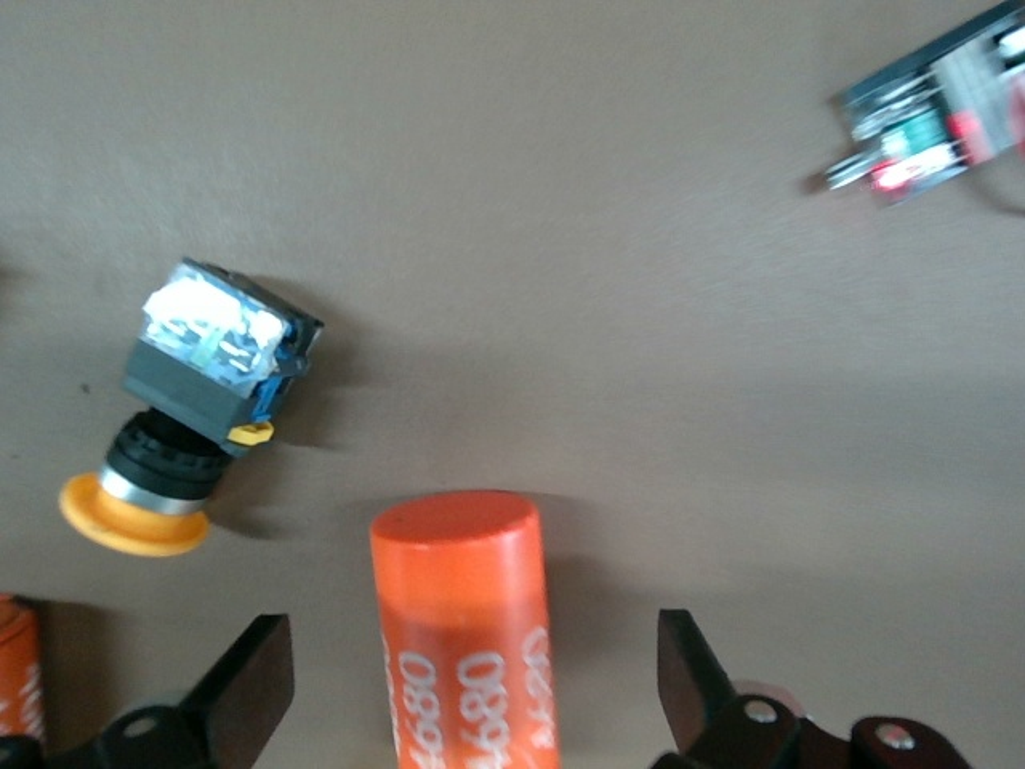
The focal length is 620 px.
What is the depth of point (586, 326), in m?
0.184
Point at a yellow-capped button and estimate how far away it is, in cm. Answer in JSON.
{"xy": [192, 401], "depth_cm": 16.5}
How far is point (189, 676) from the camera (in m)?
0.204
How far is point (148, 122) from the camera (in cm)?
18.2
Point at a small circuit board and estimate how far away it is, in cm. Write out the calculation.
Location: (929, 138)
Endpoints: (901, 58), (964, 172)
Size in the image = sqrt((964 - 901)^2 + (172 - 58)^2) = 130 px
Real size ≈ 3.5 cm
Depth = focal length * real size / size in the image = 620 * 3.5 / 130 = 16.7 cm
